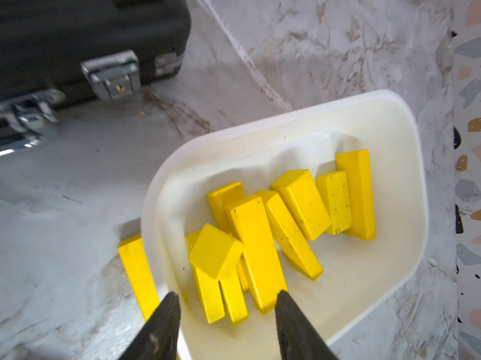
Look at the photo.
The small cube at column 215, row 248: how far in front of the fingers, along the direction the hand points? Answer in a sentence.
The along-axis distance from the fingertips to the small cube at column 215, row 248 works out to 4.3 cm.

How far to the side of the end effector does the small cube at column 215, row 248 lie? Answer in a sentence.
The left/right displacement of the small cube at column 215, row 248 relative to the tool tip is 0.9 cm to the left.

